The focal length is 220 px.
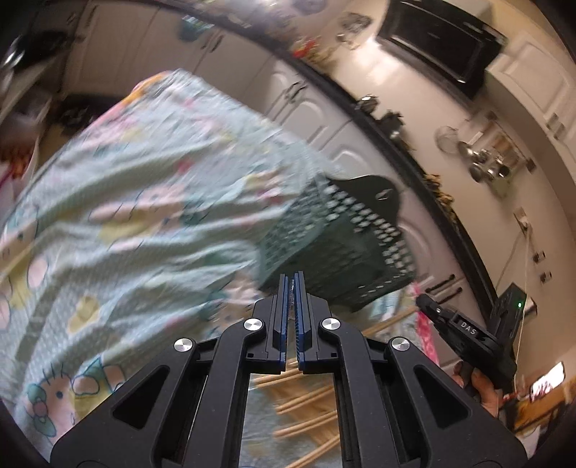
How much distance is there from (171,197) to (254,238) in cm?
11.5

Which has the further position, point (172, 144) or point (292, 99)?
point (292, 99)

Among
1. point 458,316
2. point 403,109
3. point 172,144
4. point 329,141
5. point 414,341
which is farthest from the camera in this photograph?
point 403,109

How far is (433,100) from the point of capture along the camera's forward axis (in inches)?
38.99

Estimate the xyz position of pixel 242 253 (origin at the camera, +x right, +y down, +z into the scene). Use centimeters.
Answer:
(-5.2, 2.8, 25.2)

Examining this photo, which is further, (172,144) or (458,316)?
(172,144)

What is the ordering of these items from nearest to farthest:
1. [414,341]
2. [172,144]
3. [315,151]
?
1. [172,144]
2. [414,341]
3. [315,151]

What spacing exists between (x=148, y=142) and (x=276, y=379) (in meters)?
0.328

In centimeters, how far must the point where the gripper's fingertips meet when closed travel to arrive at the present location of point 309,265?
8.7

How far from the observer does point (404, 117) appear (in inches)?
45.18

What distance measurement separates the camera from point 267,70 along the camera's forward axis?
1.177 metres

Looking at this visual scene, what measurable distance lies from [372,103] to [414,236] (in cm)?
84.4

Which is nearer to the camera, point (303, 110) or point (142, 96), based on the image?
point (142, 96)

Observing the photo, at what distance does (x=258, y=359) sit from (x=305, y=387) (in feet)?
0.574

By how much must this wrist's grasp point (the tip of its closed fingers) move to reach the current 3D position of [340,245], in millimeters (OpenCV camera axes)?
(47, -21, 63)

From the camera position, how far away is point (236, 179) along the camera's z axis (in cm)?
32.2

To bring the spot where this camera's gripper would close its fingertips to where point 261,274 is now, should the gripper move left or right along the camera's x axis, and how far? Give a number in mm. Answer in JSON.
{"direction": "left", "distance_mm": 28}

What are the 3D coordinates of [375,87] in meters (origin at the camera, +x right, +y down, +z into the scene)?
(0.618, -1.001, 1.247)

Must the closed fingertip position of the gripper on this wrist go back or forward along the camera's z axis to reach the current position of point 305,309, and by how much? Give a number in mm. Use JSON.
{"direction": "back", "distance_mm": 39}

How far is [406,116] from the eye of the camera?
1.139 metres

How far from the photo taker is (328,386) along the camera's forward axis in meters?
0.200

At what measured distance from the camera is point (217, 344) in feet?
0.218

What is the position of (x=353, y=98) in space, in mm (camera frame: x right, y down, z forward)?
(409, -812, 1166)

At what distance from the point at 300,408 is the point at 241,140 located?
43.4 cm

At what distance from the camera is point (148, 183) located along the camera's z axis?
0.218 metres

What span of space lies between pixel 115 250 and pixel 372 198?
274mm

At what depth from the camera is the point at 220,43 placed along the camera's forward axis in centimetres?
91.3
